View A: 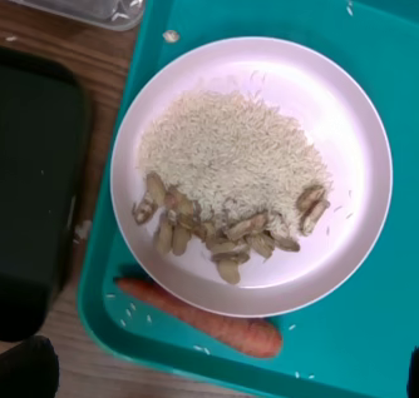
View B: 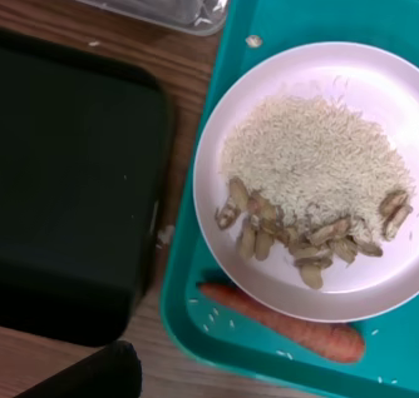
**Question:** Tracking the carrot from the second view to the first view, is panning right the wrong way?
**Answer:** yes

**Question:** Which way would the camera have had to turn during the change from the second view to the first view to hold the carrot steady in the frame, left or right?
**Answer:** left

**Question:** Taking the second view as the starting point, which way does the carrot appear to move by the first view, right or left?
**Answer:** left

